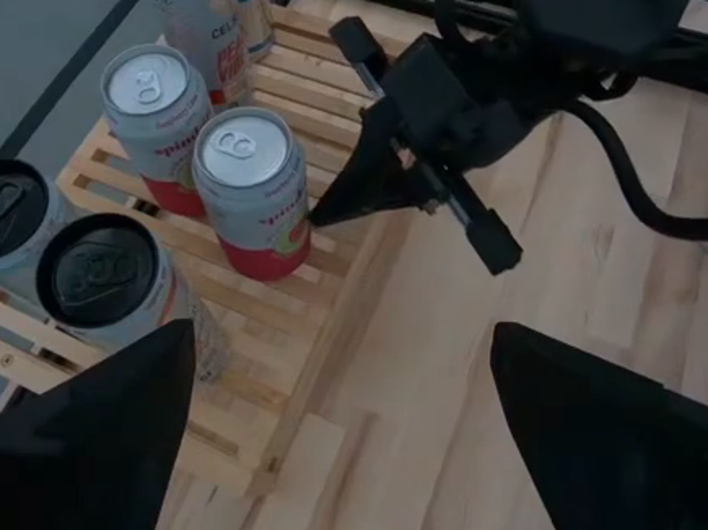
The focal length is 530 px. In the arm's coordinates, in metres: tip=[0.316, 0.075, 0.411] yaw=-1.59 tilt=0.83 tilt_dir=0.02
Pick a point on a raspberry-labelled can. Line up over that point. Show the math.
Raspberry-labelled can: pixel (153, 91)
Going straight down, the gripper lands at: (345, 493)
Gap right in the image ≈ -0.108 m
Gap up in the image ≈ 0.200 m
Image right, in the arm's axes = (cos(yaw), sin(yaw)) = (cos(-1.59), sin(-1.59)) = (-0.019, -1.000)
Image up, in the arm's axes = (-sin(yaw), cos(yaw)) = (1.000, -0.019)
Move = gap right × image right + gap up × image up = -0.108 × (-0.019, -1.000) + 0.200 × (1.000, -0.019) = (0.202, 0.104) m
Target = tip + move = (0.316, 0.075) + (0.202, 0.104) = (0.518, 0.179) m
Length of the move = √(0.202² + 0.104²) = 0.227 m
Lined up before moving (within 0.02 m)? 0.227 ≥ 0.02, so no
